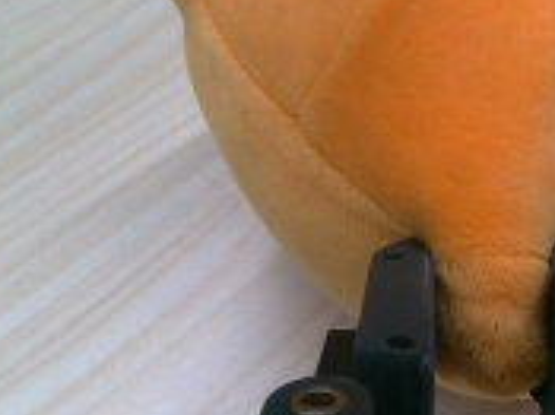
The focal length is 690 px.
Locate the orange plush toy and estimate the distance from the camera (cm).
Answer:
(534,87), 8.9 cm

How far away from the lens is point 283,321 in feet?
0.568

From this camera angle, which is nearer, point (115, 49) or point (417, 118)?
point (417, 118)

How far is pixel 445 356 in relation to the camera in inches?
3.63

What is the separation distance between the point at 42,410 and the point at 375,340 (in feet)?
0.389

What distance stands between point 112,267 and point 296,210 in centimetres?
9.6

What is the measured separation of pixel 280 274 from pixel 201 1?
3.29 inches

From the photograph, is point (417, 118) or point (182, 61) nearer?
point (417, 118)

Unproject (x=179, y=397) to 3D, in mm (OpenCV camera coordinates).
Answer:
(-22, 44, 166)

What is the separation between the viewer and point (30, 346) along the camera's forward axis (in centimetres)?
18.1

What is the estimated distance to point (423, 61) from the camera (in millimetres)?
92

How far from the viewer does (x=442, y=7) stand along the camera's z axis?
0.328 ft

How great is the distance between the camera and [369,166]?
0.097 meters

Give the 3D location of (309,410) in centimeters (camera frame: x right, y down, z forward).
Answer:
(0.3, 2.0, 6.9)

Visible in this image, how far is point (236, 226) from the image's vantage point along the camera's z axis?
0.194 m

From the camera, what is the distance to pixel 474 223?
0.298 ft

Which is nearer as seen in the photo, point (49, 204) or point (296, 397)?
point (296, 397)
